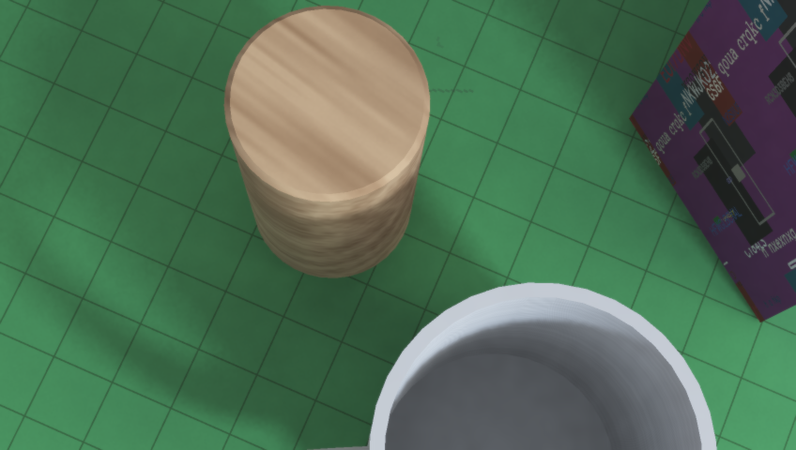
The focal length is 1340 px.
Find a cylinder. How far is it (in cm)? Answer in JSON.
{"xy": [329, 136], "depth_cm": 28.3}
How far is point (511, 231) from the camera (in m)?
0.372
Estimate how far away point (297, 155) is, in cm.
28.1
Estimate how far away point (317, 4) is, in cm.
38.5
